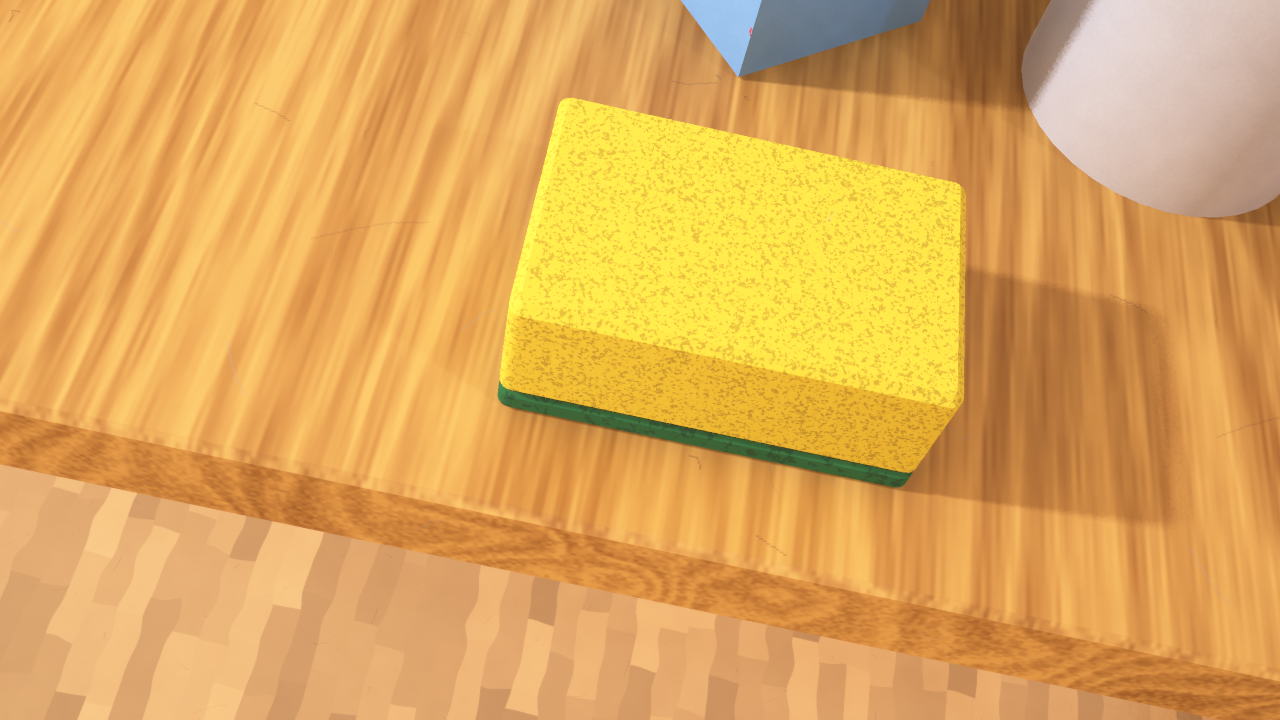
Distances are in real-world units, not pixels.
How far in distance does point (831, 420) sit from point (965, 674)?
0.711m

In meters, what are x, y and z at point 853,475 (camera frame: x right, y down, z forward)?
(0.046, 0.025, 0.286)

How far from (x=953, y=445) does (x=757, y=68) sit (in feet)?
0.383

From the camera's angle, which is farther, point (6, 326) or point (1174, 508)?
point (1174, 508)

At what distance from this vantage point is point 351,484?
271mm

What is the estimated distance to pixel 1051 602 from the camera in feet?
0.917

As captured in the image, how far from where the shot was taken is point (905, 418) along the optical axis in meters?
0.264

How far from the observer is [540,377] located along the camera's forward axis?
0.891 ft

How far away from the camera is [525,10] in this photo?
350 mm

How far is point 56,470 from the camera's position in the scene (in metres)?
0.287

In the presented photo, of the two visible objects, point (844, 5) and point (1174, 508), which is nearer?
point (1174, 508)

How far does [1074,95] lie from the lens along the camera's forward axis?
1.121 ft

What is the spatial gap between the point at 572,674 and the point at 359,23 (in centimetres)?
61.7

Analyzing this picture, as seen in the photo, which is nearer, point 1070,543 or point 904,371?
point 904,371

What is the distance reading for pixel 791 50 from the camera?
0.351 m

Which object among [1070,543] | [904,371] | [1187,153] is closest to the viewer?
[904,371]

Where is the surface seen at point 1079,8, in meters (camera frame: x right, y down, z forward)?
(0.112, -0.089, 0.334)

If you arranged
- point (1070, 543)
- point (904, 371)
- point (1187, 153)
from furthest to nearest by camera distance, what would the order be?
1. point (1187, 153)
2. point (1070, 543)
3. point (904, 371)

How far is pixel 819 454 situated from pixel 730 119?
103 millimetres

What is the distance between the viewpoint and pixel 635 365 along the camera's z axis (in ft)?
0.862

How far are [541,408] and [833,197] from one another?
77mm

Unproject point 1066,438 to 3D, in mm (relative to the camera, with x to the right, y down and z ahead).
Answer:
(98, 18, 303)
